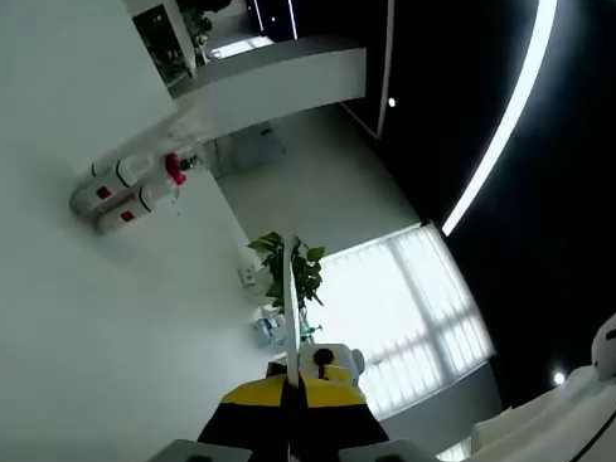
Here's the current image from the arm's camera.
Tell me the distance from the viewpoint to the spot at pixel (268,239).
The spot at pixel (268,239) appears at a camera distance of 1.19 m.
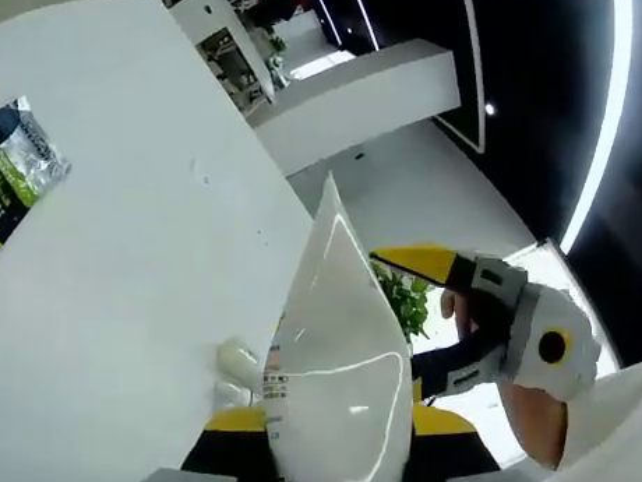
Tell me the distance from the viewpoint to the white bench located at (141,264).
The white bench located at (141,264) appears at a camera distance of 0.29 m.
